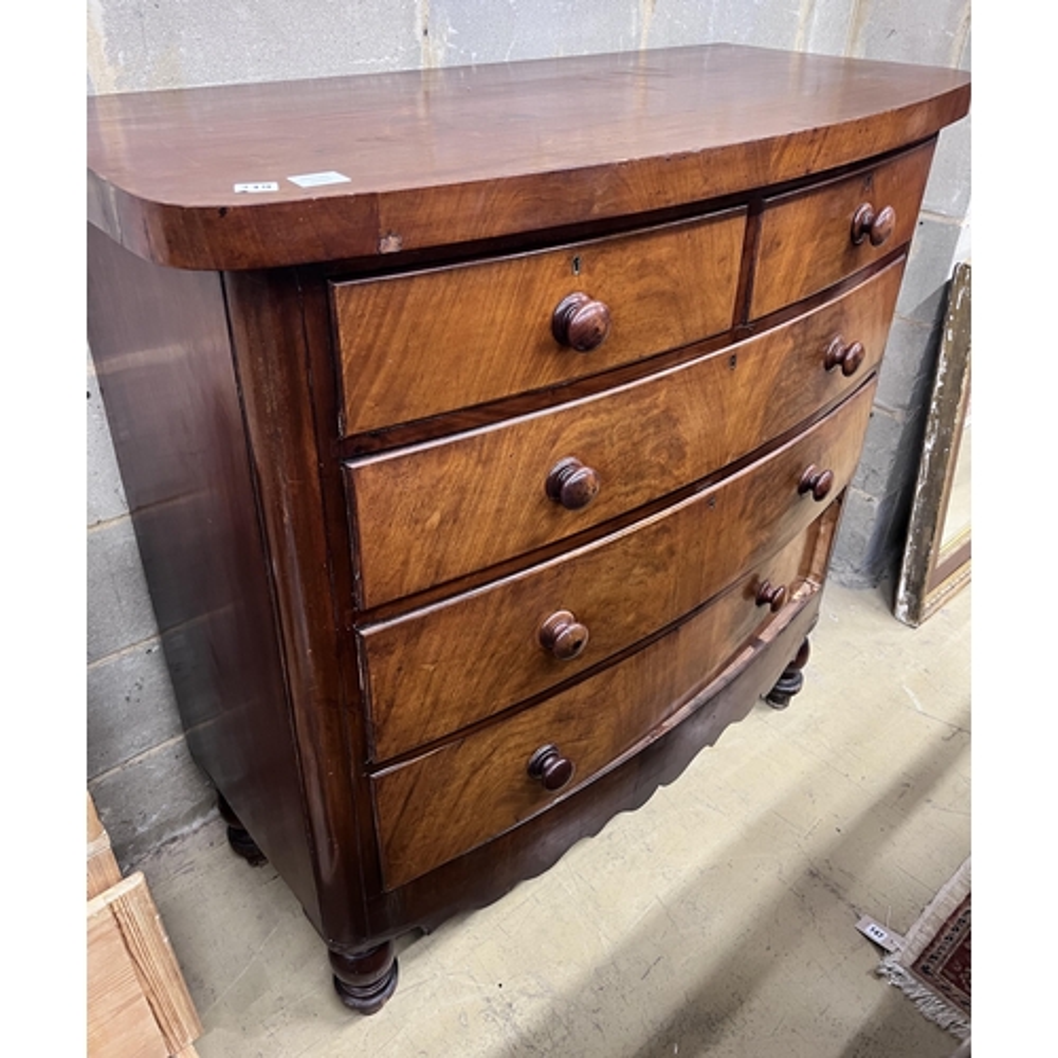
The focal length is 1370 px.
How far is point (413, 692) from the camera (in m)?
1.544
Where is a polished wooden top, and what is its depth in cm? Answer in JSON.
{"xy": [481, 147], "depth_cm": 141.3}
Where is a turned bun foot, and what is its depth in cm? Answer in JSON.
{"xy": [790, 680], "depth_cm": 253.1}
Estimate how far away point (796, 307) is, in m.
1.706
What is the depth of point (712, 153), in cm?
141.9
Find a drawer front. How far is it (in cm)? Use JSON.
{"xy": [608, 441], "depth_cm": 154.8}
